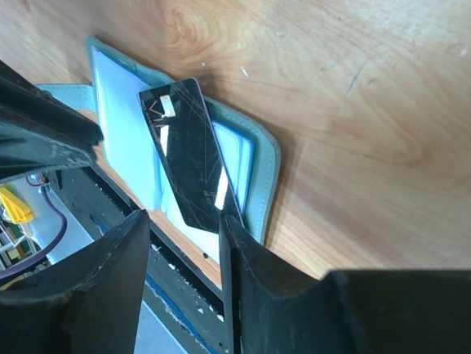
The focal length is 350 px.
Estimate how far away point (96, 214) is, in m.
0.395
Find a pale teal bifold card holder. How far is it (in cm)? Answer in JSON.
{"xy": [122, 77], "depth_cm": 21.0}
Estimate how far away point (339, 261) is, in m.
0.151
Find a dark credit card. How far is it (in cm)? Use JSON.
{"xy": [175, 109], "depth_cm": 17.2}
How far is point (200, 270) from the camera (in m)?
0.255
